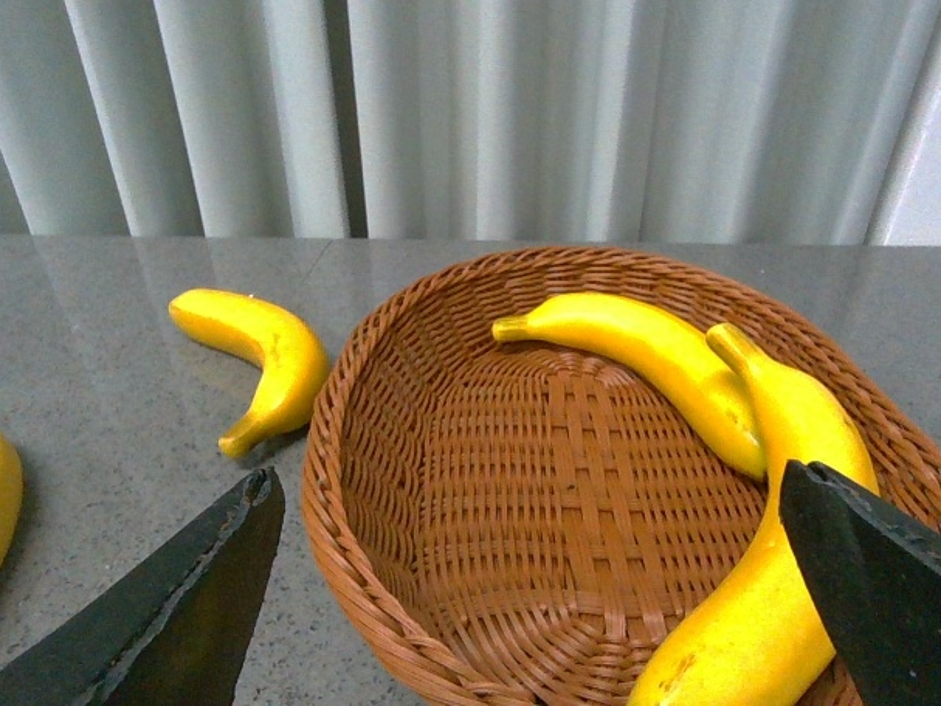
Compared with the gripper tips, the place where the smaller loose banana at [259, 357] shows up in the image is higher.
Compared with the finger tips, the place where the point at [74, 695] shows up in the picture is lower.
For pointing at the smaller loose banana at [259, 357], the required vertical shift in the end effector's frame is down.
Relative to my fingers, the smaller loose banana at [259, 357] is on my left.
